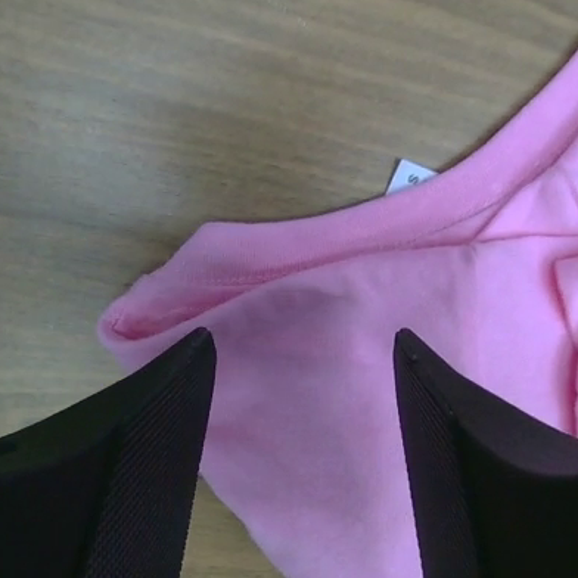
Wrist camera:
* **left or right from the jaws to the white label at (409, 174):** right
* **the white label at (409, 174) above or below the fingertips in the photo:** above
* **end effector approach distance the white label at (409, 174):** 5.0 centimeters
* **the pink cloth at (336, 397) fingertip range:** 3.6 centimeters
